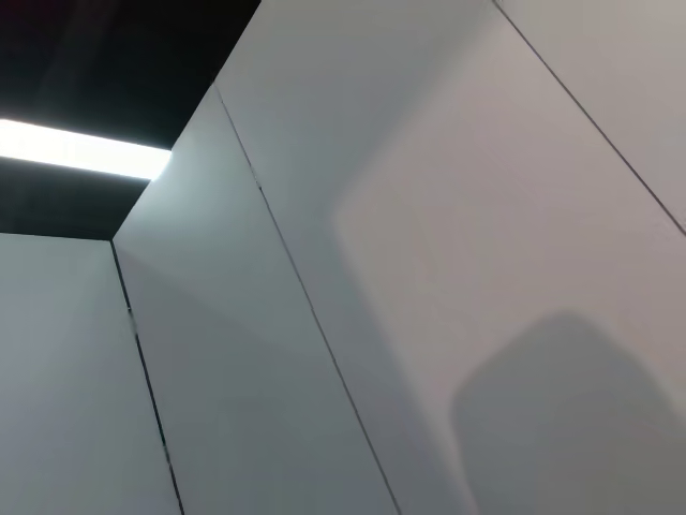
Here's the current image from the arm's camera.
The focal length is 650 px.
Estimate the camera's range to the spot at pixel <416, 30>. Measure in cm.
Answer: Its depth is about 75.3 cm.
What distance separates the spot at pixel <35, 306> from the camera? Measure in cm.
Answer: Estimated at 106.4 cm.
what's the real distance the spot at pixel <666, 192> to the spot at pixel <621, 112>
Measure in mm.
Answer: It comes to 84 mm.
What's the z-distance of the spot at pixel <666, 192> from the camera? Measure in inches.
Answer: Roughly 21.0 in from the viewpoint.
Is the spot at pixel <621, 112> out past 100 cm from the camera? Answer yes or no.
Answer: no
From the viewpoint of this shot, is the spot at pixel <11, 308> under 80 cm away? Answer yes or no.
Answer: no
